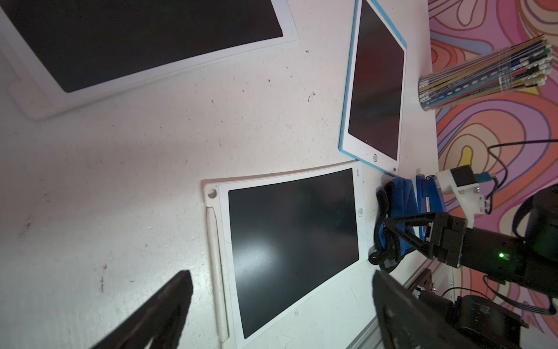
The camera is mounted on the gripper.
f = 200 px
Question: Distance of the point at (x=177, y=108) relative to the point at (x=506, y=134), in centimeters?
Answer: approx. 74.6 cm

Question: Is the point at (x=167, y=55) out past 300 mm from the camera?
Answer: nope

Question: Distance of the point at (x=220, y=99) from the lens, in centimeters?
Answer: approx. 18.6 cm

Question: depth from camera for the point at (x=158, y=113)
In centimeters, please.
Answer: approx. 15.6 cm

